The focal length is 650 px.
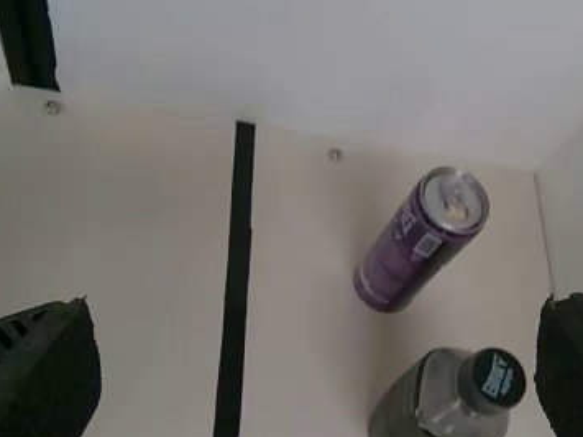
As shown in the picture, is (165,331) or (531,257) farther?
(531,257)

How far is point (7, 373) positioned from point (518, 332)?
0.558 meters

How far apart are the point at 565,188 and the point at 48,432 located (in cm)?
61.4

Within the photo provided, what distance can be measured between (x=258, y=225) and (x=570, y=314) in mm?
485

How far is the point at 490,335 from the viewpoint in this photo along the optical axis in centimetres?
57.6

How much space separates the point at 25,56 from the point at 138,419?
12.38 inches

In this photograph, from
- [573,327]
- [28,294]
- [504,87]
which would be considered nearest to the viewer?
[573,327]

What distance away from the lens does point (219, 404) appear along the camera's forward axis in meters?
0.495

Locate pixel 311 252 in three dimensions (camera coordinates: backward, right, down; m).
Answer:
(-0.579, 0.019, 0.031)

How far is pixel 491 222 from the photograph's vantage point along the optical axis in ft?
2.102

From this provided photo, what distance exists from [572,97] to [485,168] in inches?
4.71

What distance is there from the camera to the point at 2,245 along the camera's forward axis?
1.719 ft

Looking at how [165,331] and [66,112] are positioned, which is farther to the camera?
[66,112]

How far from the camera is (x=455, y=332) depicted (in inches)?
22.42

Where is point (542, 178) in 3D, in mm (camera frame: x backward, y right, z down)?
(-670, 269, -44)

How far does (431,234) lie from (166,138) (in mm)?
274

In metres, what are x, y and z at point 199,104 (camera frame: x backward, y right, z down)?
(-0.613, -0.082, -0.103)

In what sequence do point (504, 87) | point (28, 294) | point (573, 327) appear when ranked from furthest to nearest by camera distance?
point (504, 87), point (28, 294), point (573, 327)

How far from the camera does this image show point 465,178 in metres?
0.461

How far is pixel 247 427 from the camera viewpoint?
19.31 inches

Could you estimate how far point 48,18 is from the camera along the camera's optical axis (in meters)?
0.535

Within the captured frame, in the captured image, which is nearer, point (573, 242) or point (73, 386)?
point (73, 386)

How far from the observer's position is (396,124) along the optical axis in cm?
62.8
